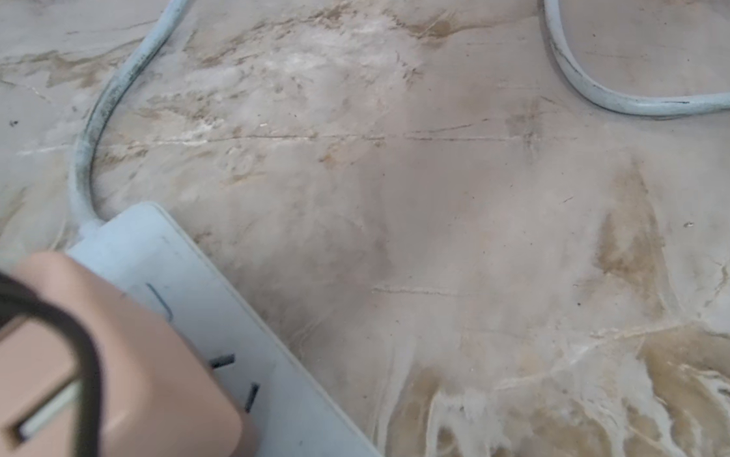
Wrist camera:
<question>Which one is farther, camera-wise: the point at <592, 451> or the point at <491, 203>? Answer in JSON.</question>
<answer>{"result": "point at <491, 203>"}</answer>
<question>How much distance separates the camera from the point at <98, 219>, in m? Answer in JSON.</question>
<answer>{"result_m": 0.193}</answer>
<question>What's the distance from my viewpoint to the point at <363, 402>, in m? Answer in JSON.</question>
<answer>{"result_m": 0.134}</answer>
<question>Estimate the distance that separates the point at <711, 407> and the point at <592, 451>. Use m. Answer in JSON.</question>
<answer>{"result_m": 0.039}</answer>
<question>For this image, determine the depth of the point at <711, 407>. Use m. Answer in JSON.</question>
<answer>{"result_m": 0.116}</answer>
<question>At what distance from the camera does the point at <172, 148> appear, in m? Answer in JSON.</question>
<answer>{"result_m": 0.209}</answer>
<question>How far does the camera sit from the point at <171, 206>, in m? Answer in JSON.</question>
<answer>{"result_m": 0.190}</answer>
